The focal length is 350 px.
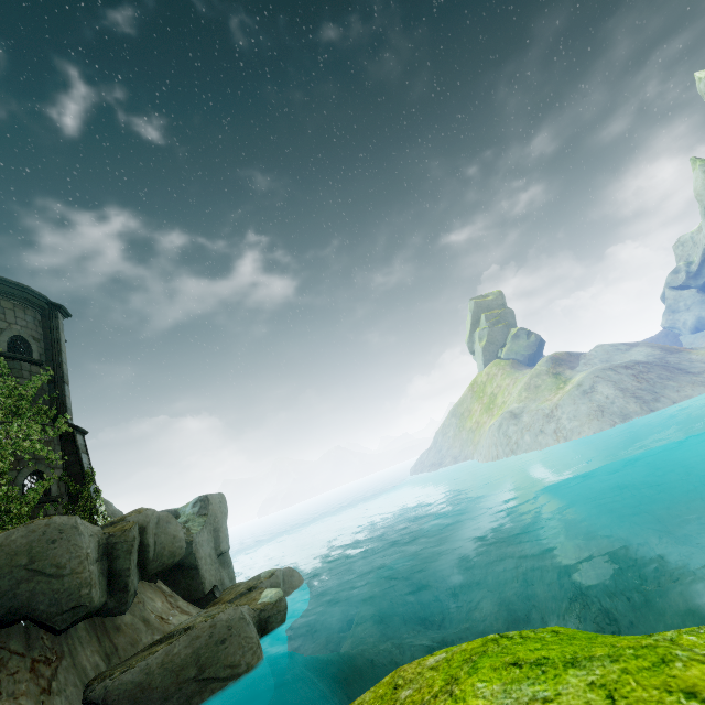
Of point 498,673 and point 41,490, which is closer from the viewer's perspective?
point 498,673

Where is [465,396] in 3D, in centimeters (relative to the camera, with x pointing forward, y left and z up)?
(6069, -1944, -749)

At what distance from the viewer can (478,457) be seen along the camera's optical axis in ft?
137

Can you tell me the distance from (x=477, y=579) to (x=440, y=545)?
20.4 ft

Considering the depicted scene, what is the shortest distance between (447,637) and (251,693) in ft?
50.5

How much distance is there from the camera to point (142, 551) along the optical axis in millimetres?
12211

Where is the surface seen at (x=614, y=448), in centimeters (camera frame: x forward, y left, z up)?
(2462, -1828, -673)

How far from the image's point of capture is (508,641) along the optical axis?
111 centimetres

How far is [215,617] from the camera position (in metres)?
9.21

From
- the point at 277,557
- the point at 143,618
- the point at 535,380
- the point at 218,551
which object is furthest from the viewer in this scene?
the point at 277,557

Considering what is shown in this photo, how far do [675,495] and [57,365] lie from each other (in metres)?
31.8

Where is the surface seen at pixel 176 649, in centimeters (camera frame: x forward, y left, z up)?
(853, 425, -718)

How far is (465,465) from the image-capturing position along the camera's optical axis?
47969mm

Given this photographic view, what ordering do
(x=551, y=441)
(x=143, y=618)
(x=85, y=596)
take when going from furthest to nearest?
1. (x=551, y=441)
2. (x=143, y=618)
3. (x=85, y=596)

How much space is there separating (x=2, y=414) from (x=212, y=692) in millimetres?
10702

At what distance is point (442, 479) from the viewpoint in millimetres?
49000

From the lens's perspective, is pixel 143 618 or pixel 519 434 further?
pixel 519 434

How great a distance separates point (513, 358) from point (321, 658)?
50.1 meters

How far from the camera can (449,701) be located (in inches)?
35.3

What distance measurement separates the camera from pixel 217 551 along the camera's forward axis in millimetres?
16641

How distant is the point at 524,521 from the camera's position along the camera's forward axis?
84.2 ft

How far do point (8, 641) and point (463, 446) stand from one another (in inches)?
1980

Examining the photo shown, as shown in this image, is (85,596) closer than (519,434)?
Yes
